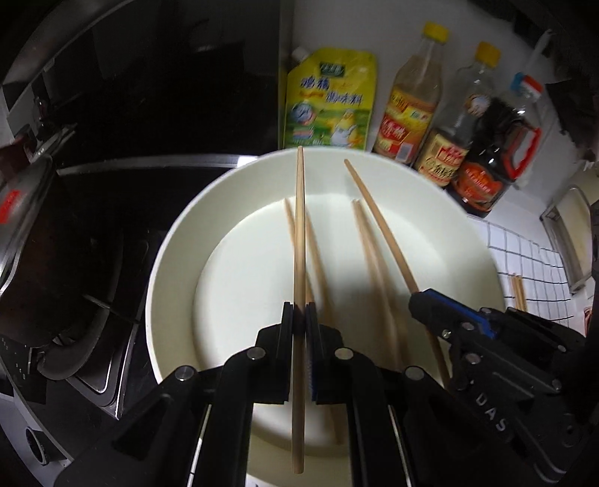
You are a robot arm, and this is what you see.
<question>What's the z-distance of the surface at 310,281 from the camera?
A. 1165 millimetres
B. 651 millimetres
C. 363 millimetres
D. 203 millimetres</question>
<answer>D.</answer>
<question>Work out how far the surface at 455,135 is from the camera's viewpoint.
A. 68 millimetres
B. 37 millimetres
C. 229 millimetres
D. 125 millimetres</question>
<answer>C.</answer>
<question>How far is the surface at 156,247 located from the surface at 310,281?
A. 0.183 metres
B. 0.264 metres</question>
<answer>A.</answer>
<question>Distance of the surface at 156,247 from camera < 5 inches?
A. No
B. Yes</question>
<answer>A.</answer>
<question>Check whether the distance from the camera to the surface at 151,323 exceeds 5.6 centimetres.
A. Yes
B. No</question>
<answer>A.</answer>
